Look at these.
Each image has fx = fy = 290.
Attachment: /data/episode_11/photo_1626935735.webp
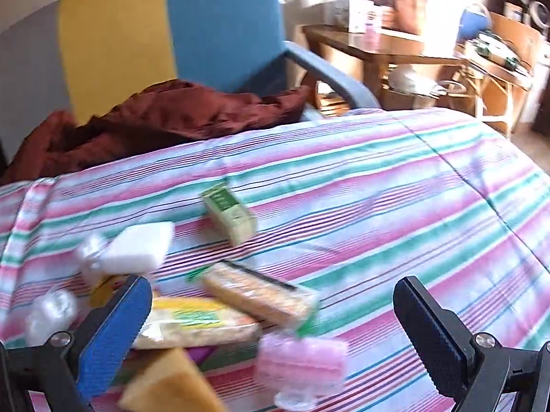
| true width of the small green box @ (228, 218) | 0.037 m. |
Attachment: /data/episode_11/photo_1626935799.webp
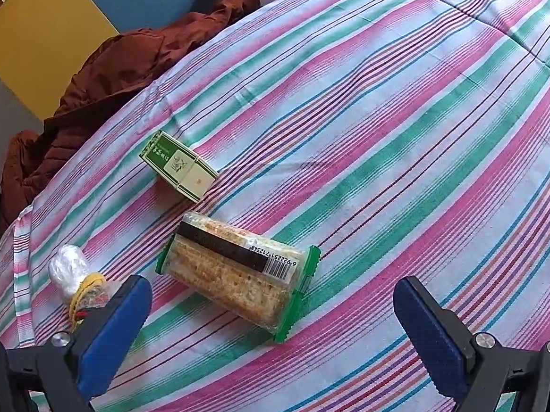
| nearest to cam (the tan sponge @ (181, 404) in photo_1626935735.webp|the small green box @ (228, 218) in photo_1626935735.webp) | The tan sponge. |
